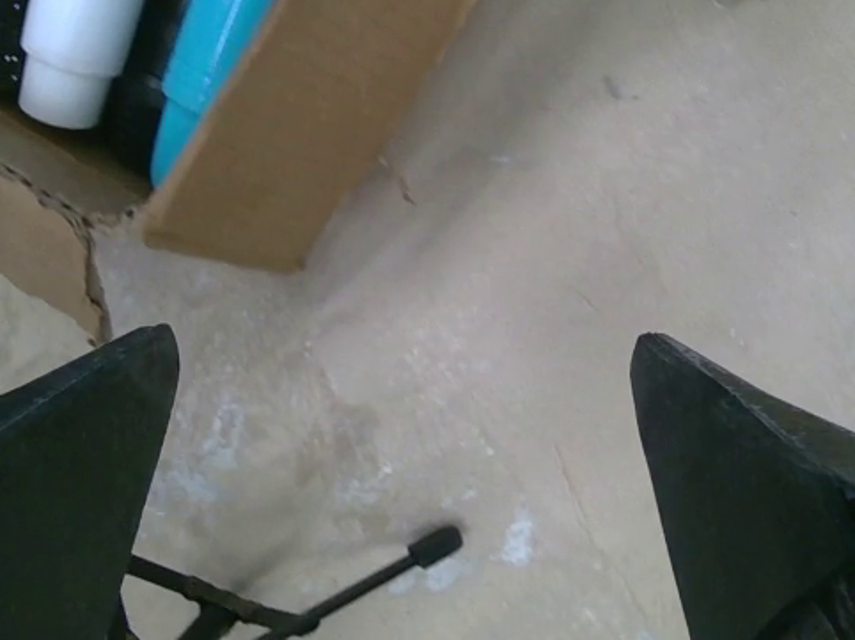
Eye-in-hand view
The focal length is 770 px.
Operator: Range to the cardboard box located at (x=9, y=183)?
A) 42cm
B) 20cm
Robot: B)
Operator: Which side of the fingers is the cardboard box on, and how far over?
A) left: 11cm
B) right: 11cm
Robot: A)
